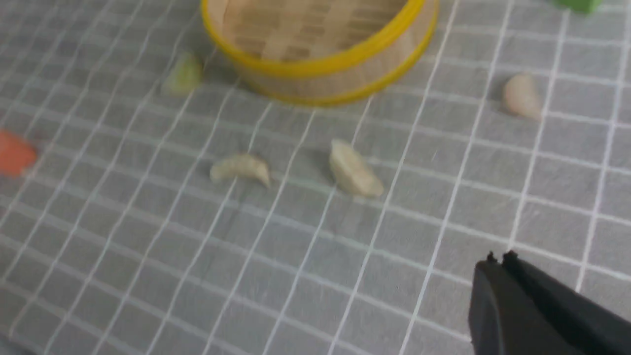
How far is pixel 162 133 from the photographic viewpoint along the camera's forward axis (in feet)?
1.481

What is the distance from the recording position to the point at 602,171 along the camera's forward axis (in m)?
0.328

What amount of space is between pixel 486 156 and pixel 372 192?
0.311 feet

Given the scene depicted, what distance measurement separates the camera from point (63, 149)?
0.483m

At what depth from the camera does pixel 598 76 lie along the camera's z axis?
0.353m

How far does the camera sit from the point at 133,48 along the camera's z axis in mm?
508

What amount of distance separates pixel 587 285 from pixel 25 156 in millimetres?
540

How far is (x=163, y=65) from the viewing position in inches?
19.08

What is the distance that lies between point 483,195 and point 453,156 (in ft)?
0.132

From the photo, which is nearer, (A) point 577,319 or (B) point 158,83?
(A) point 577,319

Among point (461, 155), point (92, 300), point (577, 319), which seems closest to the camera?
point (577, 319)

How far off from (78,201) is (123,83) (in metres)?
0.137

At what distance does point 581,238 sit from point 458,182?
3.67 inches

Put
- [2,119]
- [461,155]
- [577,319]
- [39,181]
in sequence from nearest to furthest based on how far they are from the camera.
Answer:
1. [577,319]
2. [461,155]
3. [39,181]
4. [2,119]

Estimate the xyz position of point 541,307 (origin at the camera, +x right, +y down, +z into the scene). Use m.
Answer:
(0.043, 0.024, 0.089)

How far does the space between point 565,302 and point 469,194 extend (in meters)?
0.268

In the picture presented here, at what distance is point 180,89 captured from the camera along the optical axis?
465 mm

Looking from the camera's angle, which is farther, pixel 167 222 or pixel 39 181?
pixel 39 181

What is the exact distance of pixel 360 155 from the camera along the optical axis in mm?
383

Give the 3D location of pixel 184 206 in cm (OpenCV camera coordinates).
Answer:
(-13.1, 1.9, 41.7)

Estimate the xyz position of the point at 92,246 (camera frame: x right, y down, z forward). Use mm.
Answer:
(-222, 58, 430)

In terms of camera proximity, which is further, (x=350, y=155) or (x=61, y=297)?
(x=61, y=297)

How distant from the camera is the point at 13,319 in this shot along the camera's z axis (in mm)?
430
